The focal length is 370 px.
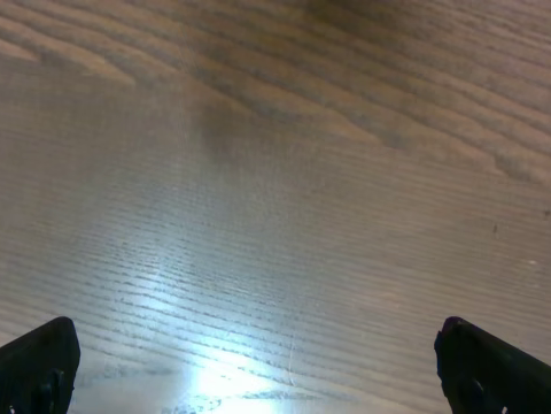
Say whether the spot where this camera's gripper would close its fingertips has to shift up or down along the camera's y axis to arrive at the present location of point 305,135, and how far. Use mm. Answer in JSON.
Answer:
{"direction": "up", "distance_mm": 80}

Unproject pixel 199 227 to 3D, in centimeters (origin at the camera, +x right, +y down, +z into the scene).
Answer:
(-5.1, 1.3, 24.3)

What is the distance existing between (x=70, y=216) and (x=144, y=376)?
4.74 inches

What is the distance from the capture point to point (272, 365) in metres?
0.260

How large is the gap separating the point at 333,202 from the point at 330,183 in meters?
0.013

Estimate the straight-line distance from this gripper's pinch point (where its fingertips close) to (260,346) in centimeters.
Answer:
17.5

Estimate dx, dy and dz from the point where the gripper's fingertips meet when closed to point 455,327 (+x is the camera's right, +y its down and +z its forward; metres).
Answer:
(0.048, -0.006, -0.006)

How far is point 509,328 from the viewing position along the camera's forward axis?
0.900ft

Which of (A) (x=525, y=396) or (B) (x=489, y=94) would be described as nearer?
(A) (x=525, y=396)

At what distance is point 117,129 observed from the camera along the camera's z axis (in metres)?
0.230

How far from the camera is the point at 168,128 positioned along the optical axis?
23.3 cm

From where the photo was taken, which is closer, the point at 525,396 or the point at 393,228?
the point at 525,396

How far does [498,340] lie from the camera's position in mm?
80

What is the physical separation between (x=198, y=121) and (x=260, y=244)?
8.9 cm

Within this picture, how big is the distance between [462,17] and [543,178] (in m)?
0.121

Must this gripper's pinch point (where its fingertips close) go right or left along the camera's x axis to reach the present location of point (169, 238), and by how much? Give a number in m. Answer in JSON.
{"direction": "left", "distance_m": 0.064}

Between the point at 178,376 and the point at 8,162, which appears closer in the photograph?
the point at 8,162

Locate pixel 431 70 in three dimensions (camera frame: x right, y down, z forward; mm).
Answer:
(100, -88, 245)

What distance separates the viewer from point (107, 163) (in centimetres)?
23.2

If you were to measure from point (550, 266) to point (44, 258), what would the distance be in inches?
13.67

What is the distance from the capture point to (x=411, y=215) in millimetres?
256

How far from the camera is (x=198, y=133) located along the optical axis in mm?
236

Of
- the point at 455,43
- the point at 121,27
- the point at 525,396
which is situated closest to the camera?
the point at 525,396

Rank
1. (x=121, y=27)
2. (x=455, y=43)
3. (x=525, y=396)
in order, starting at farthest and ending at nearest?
(x=455, y=43)
(x=121, y=27)
(x=525, y=396)

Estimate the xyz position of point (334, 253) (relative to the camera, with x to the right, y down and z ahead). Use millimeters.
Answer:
(39, 31, 255)

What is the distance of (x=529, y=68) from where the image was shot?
0.825 feet

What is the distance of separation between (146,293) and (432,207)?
20.1 centimetres
